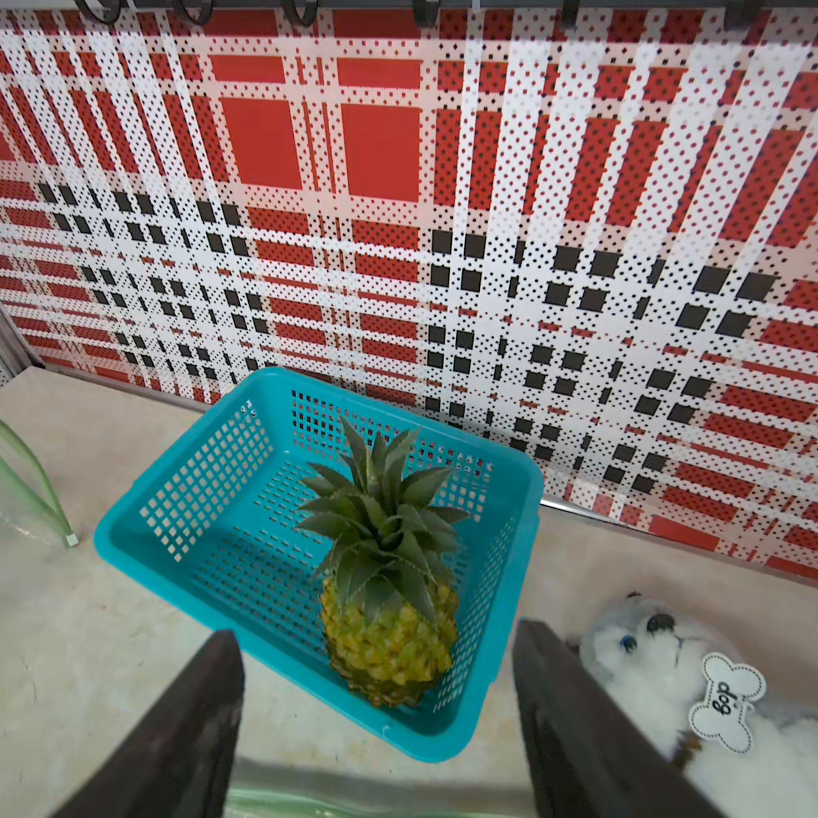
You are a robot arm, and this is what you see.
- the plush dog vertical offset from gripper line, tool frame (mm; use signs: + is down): +215
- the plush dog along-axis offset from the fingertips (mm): 91
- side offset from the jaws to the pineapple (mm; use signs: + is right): +9
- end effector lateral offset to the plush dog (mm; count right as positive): +258
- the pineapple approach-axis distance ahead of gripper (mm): 152
